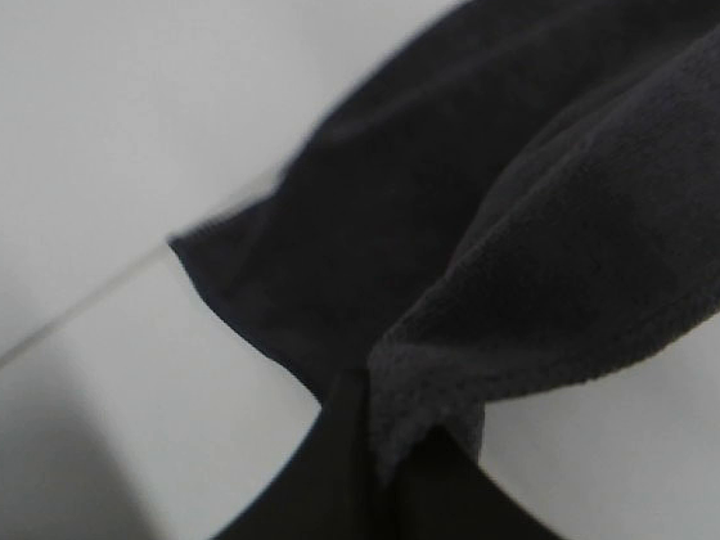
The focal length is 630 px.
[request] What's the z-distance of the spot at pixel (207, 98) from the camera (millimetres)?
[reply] 350 mm, roughly.
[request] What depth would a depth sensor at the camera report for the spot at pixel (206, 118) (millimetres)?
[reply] 347 mm from the camera.
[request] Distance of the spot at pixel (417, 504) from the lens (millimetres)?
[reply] It's roughly 75 mm from the lens.
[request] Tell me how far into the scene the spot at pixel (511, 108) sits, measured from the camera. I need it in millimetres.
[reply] Looks like 300 mm.
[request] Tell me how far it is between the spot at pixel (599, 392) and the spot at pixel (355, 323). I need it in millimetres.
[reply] About 109 mm apart.
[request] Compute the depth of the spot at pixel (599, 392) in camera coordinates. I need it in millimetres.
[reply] Depth: 263 mm.
